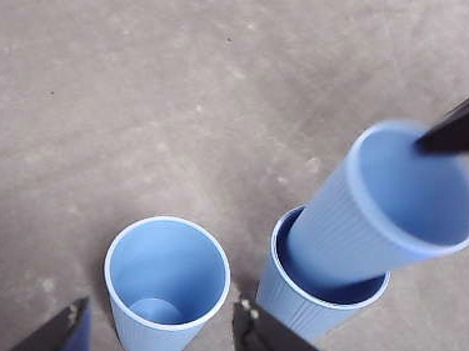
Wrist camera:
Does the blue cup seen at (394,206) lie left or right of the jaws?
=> Right!
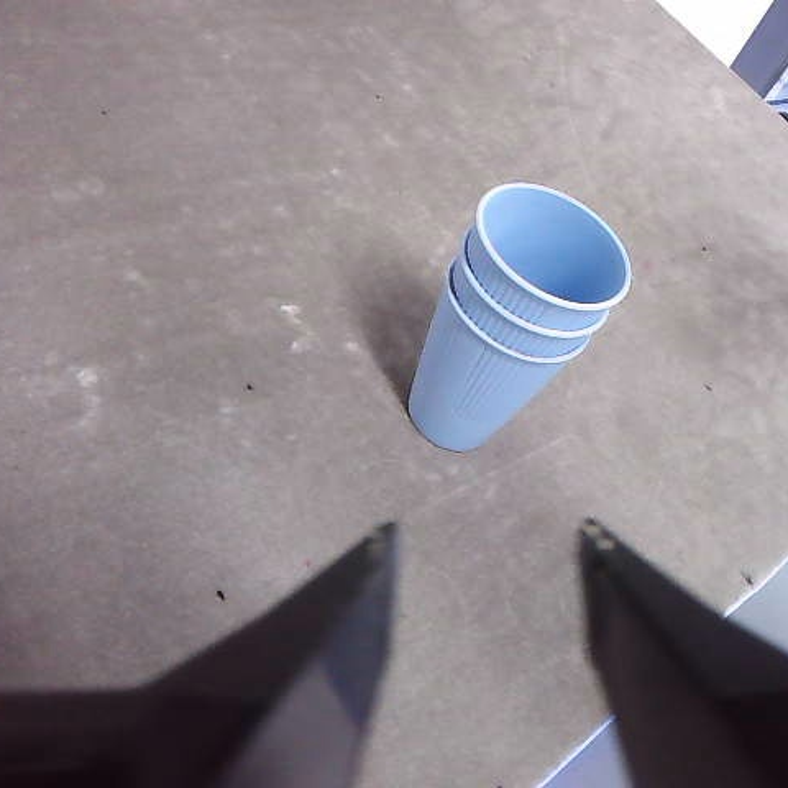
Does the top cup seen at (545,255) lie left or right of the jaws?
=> Right!
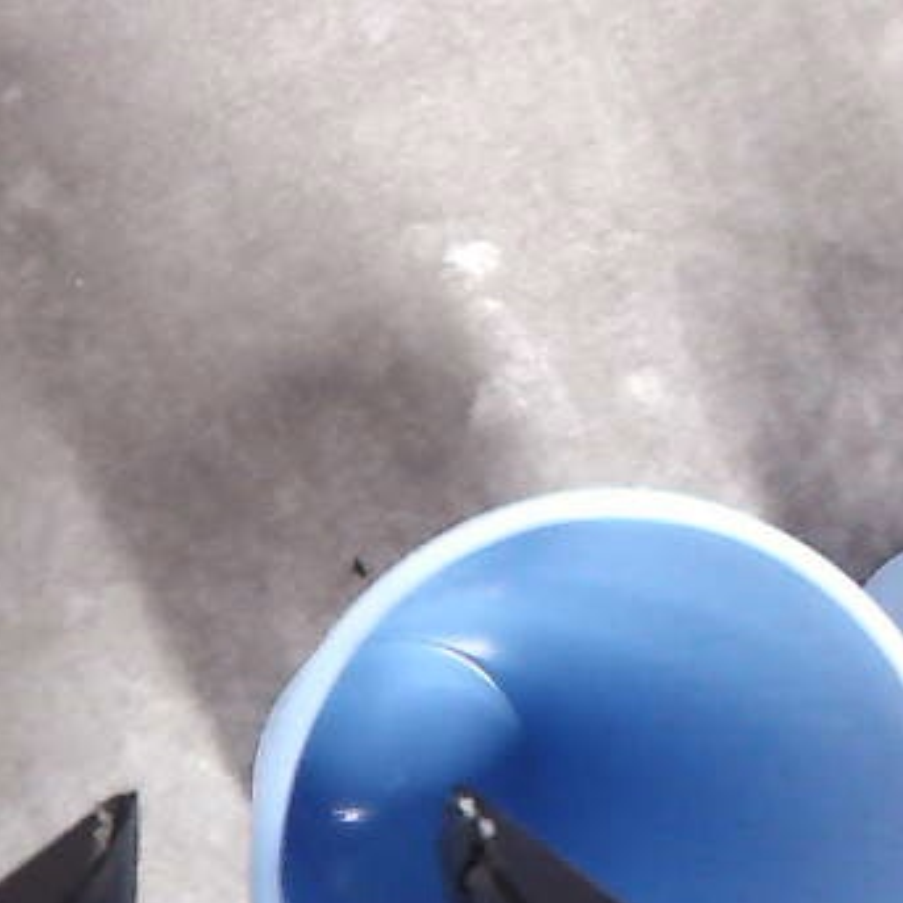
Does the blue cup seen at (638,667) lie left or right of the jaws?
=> Right!
